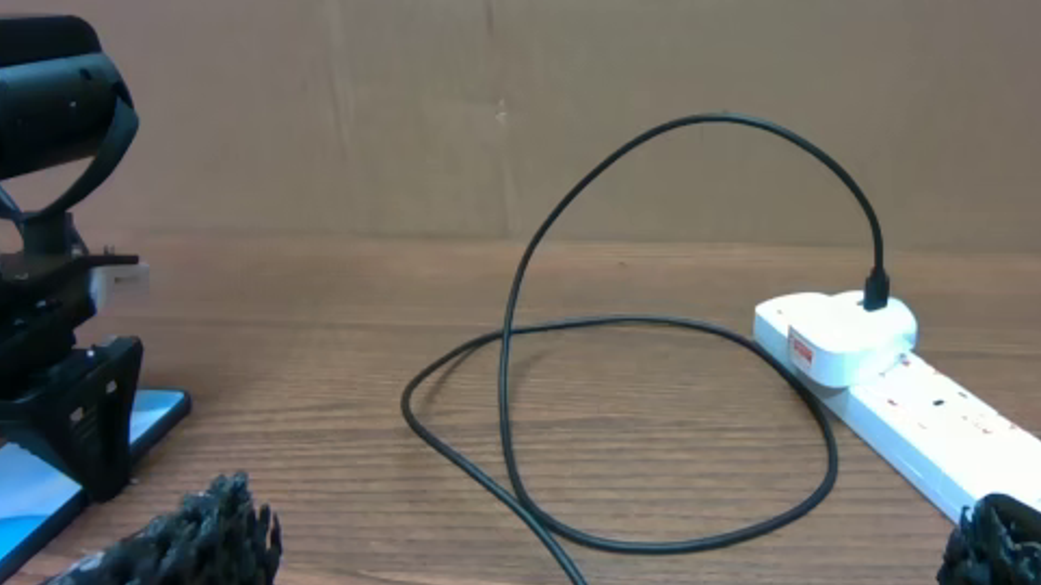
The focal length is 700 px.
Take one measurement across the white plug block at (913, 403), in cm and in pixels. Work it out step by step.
Actual size ≈ 5.7 cm
Edges: (872, 448), (940, 375)
Apparent size = √((940 - 872)² + (448 - 375)²) = 100 px
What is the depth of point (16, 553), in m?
0.316
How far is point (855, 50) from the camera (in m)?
0.550
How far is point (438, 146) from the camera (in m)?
0.621
